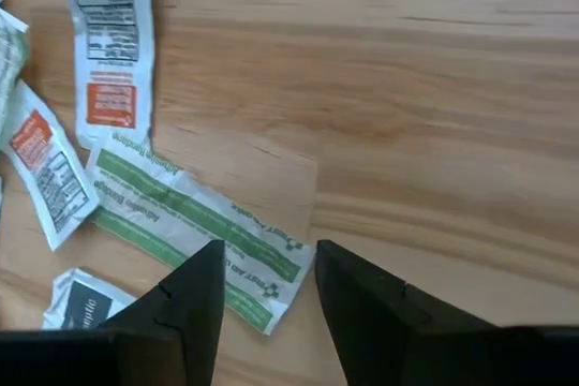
<question>Would a rightward motion of the gripper carry it toward the green-striped strip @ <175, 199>?</question>
<answer>No</answer>
<question>Would the white alcohol wipe packet @ <113, 21> be too far for the gripper if its fingertips can move just 5.1 cm?</question>
<answer>Yes</answer>
<question>To reach the green-striped strip, which vertical direction in the picture must the white alcohol wipe packet @ <113, 21> travel?</question>
<answer>Down</answer>
